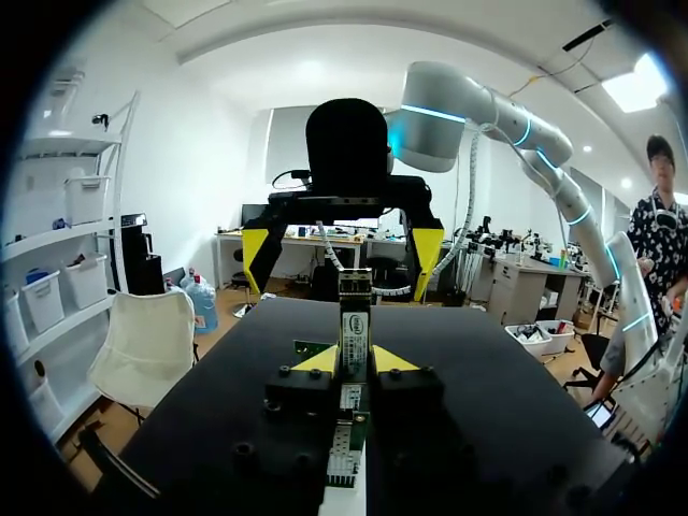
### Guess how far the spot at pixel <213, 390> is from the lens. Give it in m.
0.26 m

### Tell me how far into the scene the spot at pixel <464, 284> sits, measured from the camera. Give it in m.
2.47 m

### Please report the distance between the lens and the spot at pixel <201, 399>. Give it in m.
0.23 m

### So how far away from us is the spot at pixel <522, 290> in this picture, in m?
1.51 m

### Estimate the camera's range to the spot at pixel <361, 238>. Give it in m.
2.49 m

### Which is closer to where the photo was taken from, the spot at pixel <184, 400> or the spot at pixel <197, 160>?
the spot at pixel <184, 400>

